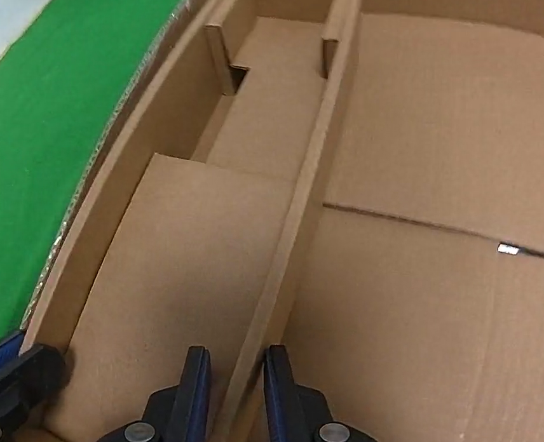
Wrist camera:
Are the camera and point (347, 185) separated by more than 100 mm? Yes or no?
yes

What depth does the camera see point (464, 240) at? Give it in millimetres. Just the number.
206

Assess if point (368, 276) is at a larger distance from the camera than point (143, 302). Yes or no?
yes

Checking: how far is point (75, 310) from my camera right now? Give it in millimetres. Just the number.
160

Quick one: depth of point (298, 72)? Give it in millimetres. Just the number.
229

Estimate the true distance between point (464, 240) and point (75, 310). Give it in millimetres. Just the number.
207

